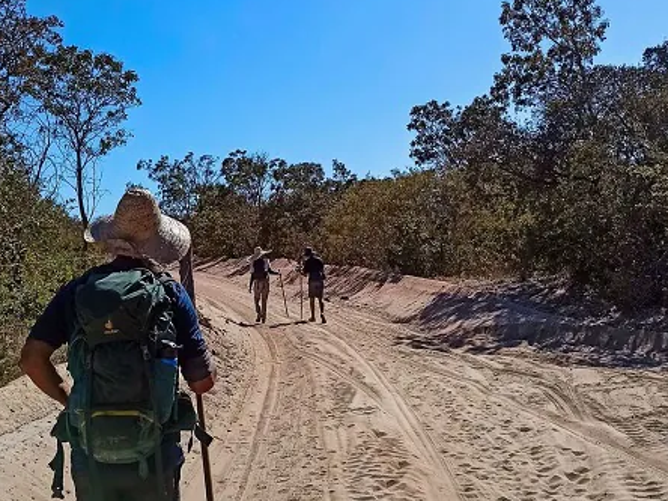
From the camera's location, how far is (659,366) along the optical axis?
37.6ft

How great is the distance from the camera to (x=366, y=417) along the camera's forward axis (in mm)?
8698

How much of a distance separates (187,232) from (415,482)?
11.8ft

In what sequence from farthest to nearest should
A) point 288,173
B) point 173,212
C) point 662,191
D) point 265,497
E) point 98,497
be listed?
1. point 173,212
2. point 288,173
3. point 662,191
4. point 265,497
5. point 98,497

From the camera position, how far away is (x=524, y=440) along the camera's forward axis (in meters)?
7.70

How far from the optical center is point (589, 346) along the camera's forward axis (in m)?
13.5

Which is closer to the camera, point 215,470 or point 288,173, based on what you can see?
point 215,470

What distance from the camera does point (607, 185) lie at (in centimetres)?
1572

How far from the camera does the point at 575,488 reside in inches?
247

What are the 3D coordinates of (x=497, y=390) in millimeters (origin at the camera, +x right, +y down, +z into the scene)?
(2163, 1861, 10227)

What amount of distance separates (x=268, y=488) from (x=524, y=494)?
213 centimetres

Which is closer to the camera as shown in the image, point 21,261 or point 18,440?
point 18,440

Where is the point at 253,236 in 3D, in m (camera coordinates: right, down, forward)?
(-4.70, -0.79, 44.17)

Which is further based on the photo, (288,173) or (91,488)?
(288,173)

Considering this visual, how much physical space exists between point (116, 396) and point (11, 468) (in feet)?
12.6

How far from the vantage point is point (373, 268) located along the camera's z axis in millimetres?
27203

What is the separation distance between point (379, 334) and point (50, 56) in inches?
451

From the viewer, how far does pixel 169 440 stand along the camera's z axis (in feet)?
9.76

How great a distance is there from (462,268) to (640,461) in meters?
17.9

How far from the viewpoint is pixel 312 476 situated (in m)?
6.77

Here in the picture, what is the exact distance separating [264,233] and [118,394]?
137 feet

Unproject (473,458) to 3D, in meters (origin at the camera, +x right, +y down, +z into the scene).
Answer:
(1.30, 1.94, 7.17)

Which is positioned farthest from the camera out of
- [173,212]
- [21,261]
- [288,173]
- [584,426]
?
[173,212]
